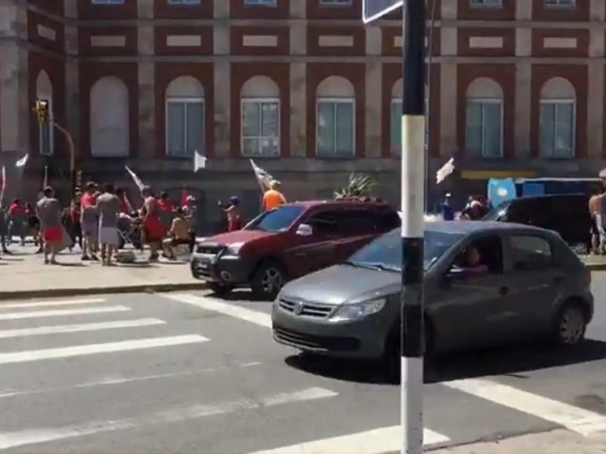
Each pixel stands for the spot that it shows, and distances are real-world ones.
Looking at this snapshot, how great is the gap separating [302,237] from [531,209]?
1120 centimetres

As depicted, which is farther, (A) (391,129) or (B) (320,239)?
(A) (391,129)

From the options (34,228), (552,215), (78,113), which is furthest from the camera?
(78,113)

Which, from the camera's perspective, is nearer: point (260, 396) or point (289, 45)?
point (260, 396)

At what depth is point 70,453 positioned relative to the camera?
658cm

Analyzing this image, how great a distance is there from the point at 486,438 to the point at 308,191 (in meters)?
30.0

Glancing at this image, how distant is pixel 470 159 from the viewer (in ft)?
125

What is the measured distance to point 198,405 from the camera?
7995 mm

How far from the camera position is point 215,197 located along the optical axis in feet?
120

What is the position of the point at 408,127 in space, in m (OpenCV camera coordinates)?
(0.60, -0.56, 5.26)

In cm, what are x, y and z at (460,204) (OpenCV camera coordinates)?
(639, -90, 3760)

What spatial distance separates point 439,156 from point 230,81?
29.5 ft

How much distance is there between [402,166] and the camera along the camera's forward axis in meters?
5.40

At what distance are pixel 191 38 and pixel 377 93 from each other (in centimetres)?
769

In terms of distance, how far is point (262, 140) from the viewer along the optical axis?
37185 mm

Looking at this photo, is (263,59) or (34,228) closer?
(34,228)

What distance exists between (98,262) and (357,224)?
734 cm

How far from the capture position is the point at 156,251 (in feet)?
69.5

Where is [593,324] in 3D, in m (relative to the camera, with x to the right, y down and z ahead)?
(4.00, 1.35, 12.80)

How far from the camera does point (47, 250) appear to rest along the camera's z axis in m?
20.5

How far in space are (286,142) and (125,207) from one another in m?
10.5

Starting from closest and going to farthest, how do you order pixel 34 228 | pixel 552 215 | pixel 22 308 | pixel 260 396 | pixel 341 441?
1. pixel 341 441
2. pixel 260 396
3. pixel 22 308
4. pixel 552 215
5. pixel 34 228

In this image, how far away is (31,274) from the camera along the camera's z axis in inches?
712
